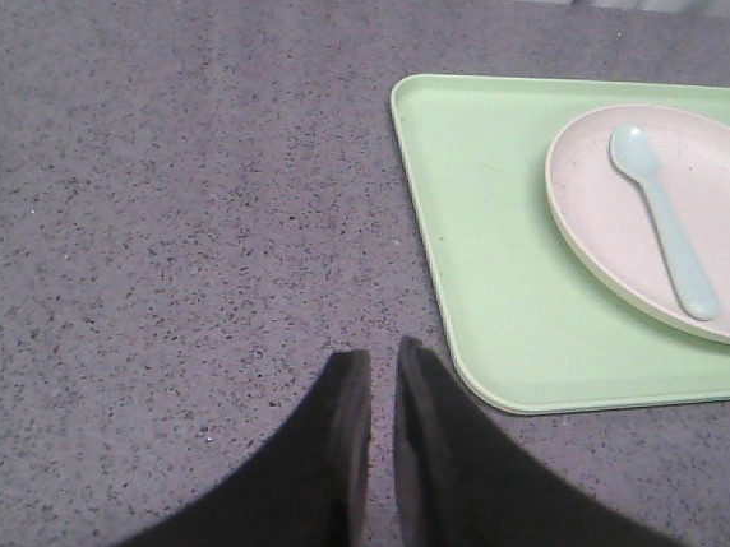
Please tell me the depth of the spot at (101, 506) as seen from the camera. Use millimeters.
263 millimeters

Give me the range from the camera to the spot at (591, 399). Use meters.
0.322 meters

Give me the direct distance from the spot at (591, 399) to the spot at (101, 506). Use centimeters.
23.2 centimeters

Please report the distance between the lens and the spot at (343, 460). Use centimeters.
8.7 centimeters

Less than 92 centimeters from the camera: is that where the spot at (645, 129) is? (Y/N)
Y

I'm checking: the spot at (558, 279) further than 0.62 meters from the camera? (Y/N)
N

